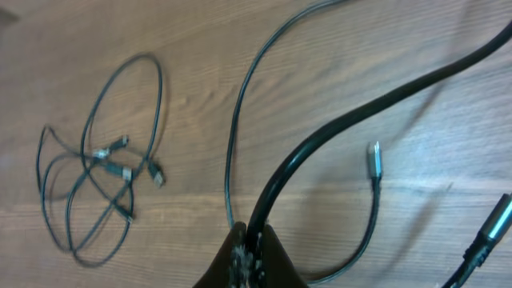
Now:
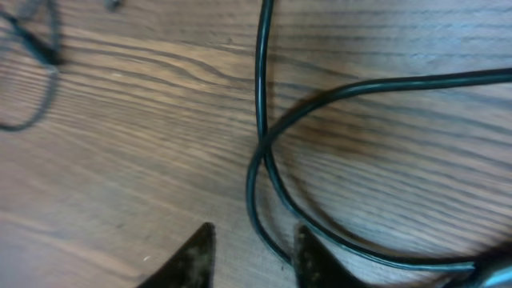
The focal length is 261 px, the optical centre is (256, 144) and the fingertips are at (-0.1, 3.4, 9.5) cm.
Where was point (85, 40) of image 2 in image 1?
[146, 204]
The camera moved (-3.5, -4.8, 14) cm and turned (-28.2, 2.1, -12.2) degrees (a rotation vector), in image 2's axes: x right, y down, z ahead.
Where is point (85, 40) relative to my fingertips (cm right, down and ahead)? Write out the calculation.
In image 1: (146, 204)
Lens distortion: small
With the camera's turn undone = (146, 204) rotated by (28.2, -2.1, 12.2) degrees = (134, 46)
Disparity in x = 134 − 85 = 49 px
Pixels from centre = 134 − 256 = -122 px
Depth = (focal length × move right − pixels from centre × move ahead) ÷ disparity = (261 × (-3.5) − (-122) × 14) ÷ 49 = (-913.5 − (-1708)) ÷ 49 = 794.5 ÷ 49 = 16.2 cm
Right of the camera ≈ -10.8 cm
Down from the camera ≈ -6.6 cm
Offset = (right, down, depth) − fingertips = (-10.8, -6.6, 16.2) − (-0.1, 3.4, 9.5) = (-10.7, -10.0, 6.7) cm
Between the fingers? no
